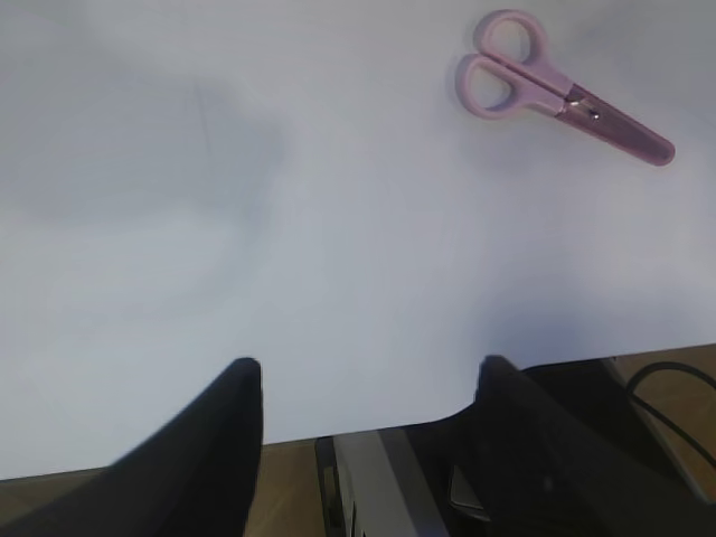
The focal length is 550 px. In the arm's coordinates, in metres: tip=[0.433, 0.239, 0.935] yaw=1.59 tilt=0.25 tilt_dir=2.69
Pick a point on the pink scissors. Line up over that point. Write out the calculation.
Pink scissors: at (558, 95)
Going straight down, the gripper lands at: (327, 269)
Offset right in the image ≈ 0.118 m
Offset up in the image ≈ 0.091 m
Image right, in the arm's axes = (cos(yaw), sin(yaw)) = (cos(1.59), sin(1.59)) = (-0.019, 1.000)
Image up, in the arm's axes = (-sin(yaw), cos(yaw)) = (-1.000, -0.019)
Move = offset right × image right + offset up × image up = 0.118 × (-0.019, 1.000) + 0.091 × (-1.000, -0.019) = (-0.093, 0.116) m
Target = tip + move = (0.433, 0.239) + (-0.093, 0.116) = (0.340, 0.355) m
Distance to move = √((-0.093)² + 0.116²) = 0.149 m
Lined up before the move (within 0.02 m)? 0.149 ≥ 0.02, so no
